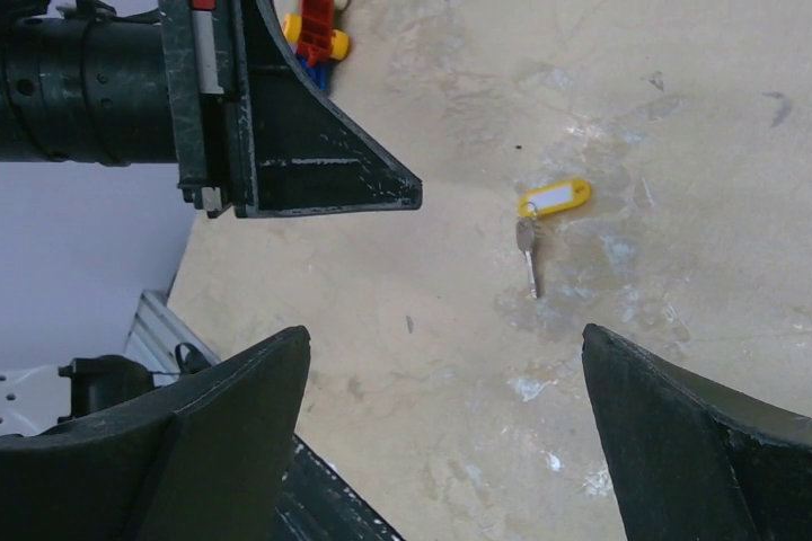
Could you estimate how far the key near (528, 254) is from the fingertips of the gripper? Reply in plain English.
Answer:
About 19.3cm.
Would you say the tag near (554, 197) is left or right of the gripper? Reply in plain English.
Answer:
Going by the photo, right.
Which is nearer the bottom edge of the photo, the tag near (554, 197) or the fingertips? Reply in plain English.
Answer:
The fingertips are nearer the bottom of the photo than the tag near (554, 197).
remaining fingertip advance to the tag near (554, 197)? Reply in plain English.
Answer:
That'd be 17.3cm.
